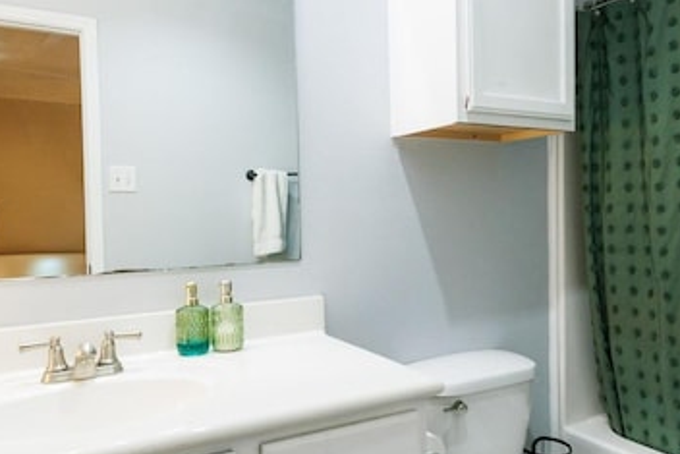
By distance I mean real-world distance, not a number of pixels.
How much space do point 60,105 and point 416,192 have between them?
0.97 meters

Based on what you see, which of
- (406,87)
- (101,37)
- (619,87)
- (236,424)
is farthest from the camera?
(619,87)

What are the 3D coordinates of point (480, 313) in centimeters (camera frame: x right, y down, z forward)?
(46, 29, 188)

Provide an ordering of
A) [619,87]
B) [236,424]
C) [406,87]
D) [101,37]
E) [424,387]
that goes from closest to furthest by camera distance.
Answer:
[236,424]
[424,387]
[101,37]
[406,87]
[619,87]

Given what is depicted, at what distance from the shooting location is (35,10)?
1.30 m

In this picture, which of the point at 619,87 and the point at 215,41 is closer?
the point at 215,41

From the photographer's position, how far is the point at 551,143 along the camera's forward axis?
2.03 m

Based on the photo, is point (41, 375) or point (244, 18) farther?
point (244, 18)

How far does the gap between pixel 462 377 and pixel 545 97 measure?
2.65 ft

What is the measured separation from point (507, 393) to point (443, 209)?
0.58 meters

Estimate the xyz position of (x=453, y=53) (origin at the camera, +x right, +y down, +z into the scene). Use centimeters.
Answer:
(29, -44, 147)

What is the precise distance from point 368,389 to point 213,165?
2.39 feet

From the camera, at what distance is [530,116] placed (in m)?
1.55

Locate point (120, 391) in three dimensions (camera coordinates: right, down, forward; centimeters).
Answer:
(-45, 34, 119)

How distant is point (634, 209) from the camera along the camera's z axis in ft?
6.16

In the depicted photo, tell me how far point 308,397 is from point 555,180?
1399 mm

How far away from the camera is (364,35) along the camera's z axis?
1649 millimetres

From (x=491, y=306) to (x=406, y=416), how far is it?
91cm

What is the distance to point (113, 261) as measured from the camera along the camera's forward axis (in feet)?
4.46

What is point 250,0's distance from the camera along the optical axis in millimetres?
1515

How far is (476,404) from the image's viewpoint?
5.23ft

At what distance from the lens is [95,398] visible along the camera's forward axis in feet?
3.87

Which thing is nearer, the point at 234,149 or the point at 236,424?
the point at 236,424
